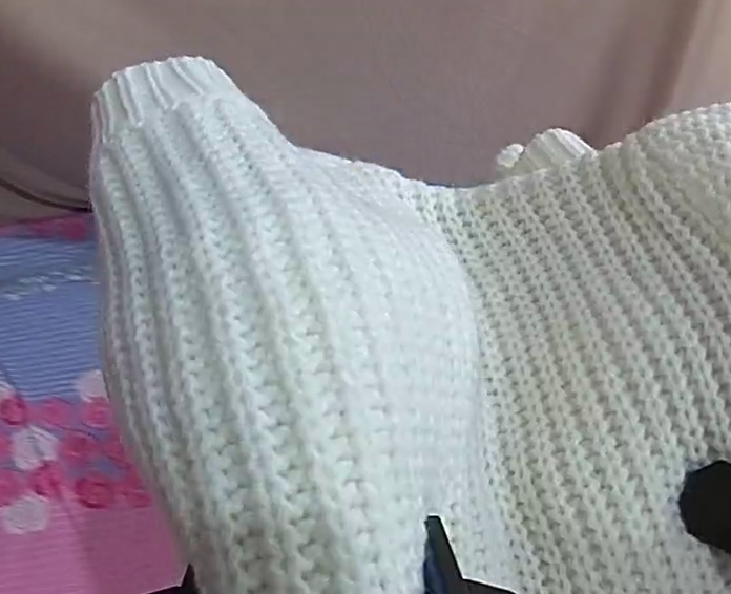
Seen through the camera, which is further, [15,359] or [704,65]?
[704,65]

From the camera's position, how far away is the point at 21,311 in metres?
0.515

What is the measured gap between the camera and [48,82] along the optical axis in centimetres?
44.5

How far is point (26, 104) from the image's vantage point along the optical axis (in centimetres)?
46.3

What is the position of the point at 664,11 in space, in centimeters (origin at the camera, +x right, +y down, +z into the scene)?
(30.4, -29.7, 56.3)

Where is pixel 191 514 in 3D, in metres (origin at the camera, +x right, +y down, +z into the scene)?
(-0.026, 0.032, 0.091)

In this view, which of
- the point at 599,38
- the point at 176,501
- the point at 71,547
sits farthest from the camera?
the point at 599,38

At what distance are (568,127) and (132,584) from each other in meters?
0.590

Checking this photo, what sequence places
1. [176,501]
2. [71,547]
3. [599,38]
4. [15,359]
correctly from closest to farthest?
[176,501] → [71,547] → [15,359] → [599,38]

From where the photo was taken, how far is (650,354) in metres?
0.142

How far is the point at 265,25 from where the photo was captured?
0.464 m

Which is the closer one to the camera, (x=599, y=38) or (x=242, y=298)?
(x=242, y=298)

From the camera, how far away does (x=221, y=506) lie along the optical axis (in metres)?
0.090

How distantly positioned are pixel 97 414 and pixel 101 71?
265mm

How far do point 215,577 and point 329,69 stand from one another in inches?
18.98

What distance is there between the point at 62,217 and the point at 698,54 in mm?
713

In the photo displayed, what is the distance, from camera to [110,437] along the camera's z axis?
450mm

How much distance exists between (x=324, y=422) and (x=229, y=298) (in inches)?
1.03

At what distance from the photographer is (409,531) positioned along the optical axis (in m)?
0.096

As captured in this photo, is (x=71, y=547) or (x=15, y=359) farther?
(x=15, y=359)

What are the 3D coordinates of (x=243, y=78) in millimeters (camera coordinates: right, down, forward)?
(-94, -176, 489)

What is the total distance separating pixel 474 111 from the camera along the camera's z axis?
0.597 meters
